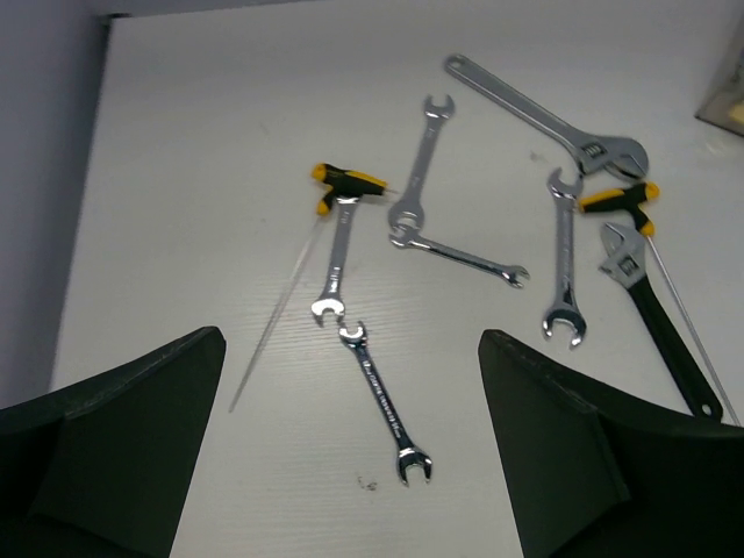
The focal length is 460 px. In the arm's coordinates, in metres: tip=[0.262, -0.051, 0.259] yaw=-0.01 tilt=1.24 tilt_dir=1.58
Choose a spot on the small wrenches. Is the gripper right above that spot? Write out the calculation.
Small wrenches: at (384, 401)
Where the gripper would land: (373, 409)
Error right in the picture ≈ 0.009 m
Error up in the picture ≈ 0.006 m
Picture right, in the arm's axes = (cos(yaw), sin(yaw)) = (cos(-0.01), sin(-0.01)) = (1.000, -0.010)
Picture up, in the arm's axes = (-sin(yaw), cos(yaw)) = (0.010, 1.000)
Move = error right * picture right + error up * picture up = 0.009 * (1.000, -0.010) + 0.006 * (0.010, 1.000) = (0.009, 0.006) m
Goal = tip + move = (0.262, -0.051) + (0.009, 0.006) = (0.271, -0.045) m
Distance to move = sqrt(0.009^2 + 0.006^2) = 0.011 m
Lined up (within 0.02 m)? 0.011 < 0.02, so yes
